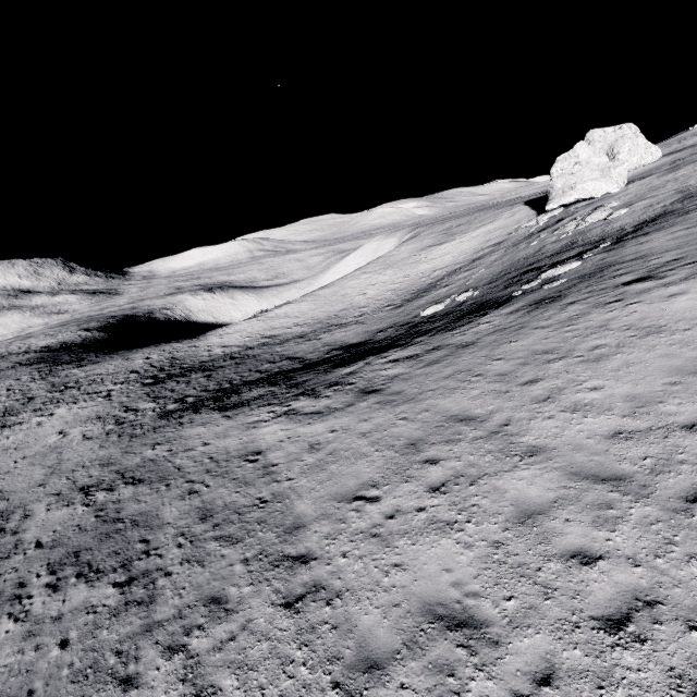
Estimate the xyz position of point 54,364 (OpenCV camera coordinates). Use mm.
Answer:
(-46899, 2523, 55688)

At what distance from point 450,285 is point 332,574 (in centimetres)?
2996

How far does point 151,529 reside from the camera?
12.1 metres

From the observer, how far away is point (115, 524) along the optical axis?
43.0 feet

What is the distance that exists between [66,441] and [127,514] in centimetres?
1652

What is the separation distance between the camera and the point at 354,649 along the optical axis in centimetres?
628

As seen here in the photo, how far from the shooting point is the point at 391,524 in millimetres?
8438

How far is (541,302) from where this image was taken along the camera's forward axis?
16.6 m

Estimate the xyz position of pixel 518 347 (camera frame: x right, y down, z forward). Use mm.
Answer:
(6579, -21, 13453)

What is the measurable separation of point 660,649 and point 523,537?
2.29m

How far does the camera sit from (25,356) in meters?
65.0

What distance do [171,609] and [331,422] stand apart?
7.80 metres

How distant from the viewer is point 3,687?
8086mm

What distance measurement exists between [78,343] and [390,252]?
224 feet

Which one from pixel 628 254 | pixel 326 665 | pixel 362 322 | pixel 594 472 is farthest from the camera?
pixel 362 322

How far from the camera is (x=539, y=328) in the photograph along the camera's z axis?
14.1 m

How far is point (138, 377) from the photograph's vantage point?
38.9 metres

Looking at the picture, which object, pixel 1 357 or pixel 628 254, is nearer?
pixel 628 254

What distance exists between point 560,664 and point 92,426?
104 feet

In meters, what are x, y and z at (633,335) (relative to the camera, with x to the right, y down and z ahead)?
(8.89, -0.39, 10.88)

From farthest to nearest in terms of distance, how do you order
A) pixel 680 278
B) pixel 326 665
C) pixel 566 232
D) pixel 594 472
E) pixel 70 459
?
1. pixel 566 232
2. pixel 70 459
3. pixel 680 278
4. pixel 594 472
5. pixel 326 665

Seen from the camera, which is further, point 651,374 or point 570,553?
point 651,374
